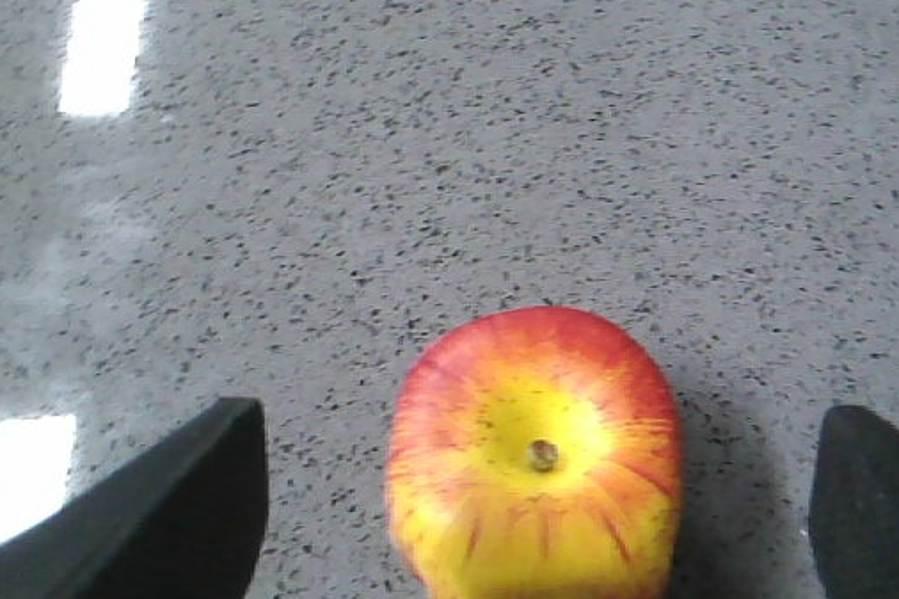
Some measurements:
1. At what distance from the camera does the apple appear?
about 6.8 inches
